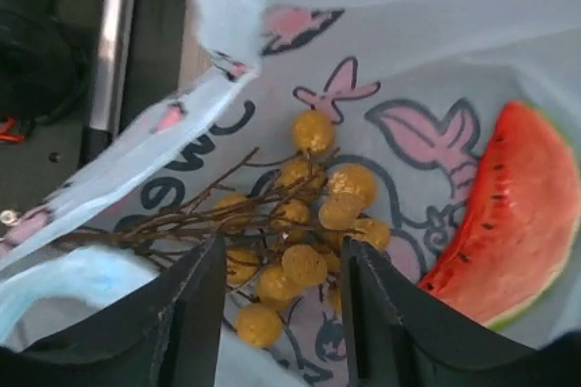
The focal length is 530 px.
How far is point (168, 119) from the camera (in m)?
0.191
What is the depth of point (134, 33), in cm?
32.5
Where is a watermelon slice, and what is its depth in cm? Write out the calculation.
Position in the image: (510, 211)
Endpoints: (467, 197), (571, 246)
Span in pixels = √((571 − 467)² + (246 − 197)²) = 115 px
Real span ≈ 6.1 cm
Distance = focal length × real span ÷ span in pixels = 530 × 6.1 ÷ 115 = 28.1 cm
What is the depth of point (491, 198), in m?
0.296
